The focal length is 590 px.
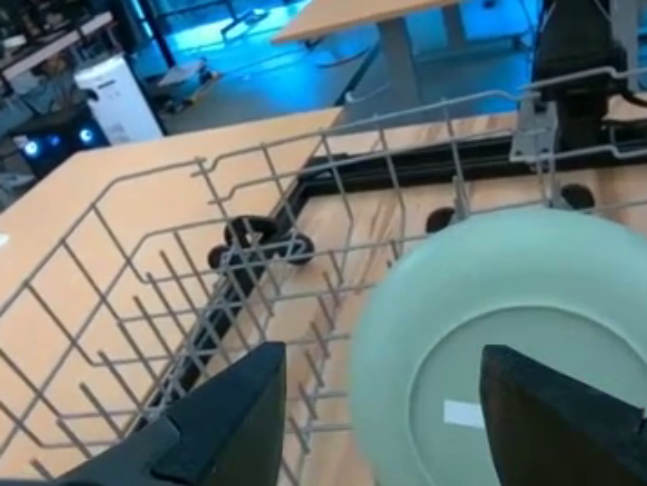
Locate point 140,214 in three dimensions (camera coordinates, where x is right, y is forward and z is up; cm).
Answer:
(-30.5, 98.6, 4.6)

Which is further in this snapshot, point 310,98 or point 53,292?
point 310,98

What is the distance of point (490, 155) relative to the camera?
2.455ft

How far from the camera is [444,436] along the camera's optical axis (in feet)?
0.936

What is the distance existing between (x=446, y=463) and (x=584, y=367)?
3.20 inches

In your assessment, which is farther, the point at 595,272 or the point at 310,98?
the point at 310,98

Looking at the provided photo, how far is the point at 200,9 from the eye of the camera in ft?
16.827

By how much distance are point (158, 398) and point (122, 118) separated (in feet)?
4.105

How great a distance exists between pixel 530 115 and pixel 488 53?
2891 millimetres

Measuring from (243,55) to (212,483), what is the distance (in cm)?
496.9

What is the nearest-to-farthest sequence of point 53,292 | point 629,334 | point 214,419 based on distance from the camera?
point 214,419 → point 629,334 → point 53,292

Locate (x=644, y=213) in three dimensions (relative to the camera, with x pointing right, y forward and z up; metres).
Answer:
(0.325, 0.589, 0.030)

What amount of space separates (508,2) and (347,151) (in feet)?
10.235

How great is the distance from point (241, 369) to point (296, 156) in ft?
2.966

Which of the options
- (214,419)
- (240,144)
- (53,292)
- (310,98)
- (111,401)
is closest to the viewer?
(214,419)

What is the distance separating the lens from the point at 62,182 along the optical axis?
1.305 m

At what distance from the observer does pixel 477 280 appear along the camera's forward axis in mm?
277

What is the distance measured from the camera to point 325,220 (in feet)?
2.548

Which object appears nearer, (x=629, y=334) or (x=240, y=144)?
(x=629, y=334)

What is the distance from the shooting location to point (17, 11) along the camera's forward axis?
11.302 ft

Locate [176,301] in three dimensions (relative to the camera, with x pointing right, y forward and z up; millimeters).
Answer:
(-181, 723, -73)

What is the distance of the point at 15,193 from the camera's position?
11.562ft

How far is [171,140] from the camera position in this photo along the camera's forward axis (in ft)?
4.237
